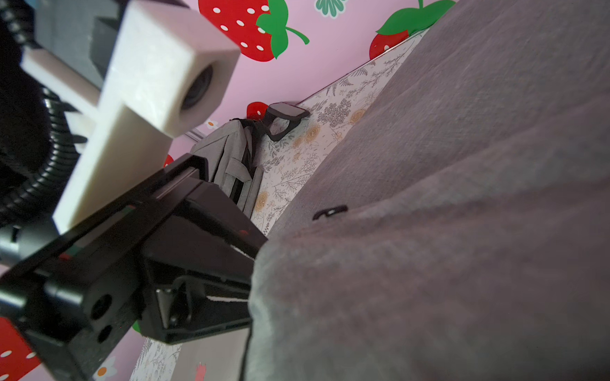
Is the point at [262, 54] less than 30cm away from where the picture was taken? no
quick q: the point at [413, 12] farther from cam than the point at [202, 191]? yes
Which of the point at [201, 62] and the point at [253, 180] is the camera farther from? Looks like the point at [253, 180].
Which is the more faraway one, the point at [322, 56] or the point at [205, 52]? Looks like the point at [322, 56].
